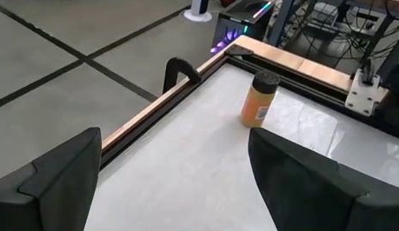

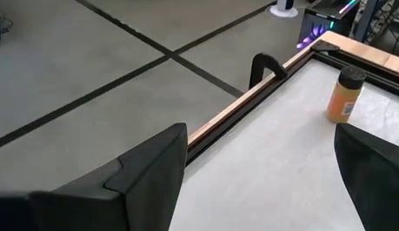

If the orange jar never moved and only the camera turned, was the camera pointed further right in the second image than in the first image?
no
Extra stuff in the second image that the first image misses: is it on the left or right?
left
